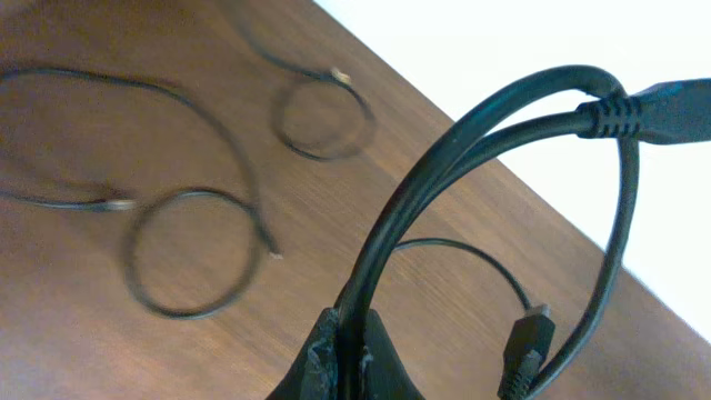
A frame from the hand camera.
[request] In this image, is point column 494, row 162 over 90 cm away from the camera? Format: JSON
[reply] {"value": false}
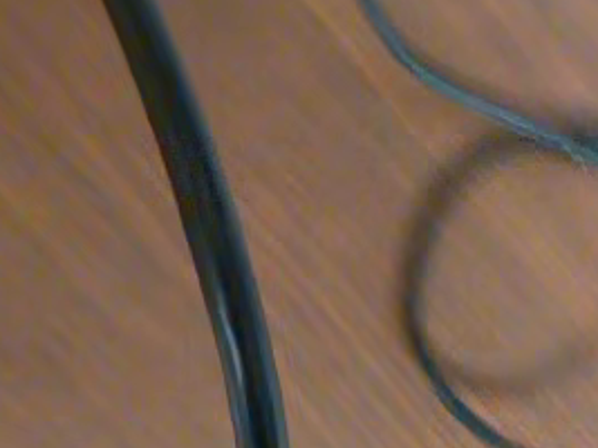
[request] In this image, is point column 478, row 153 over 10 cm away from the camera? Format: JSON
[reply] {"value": true}
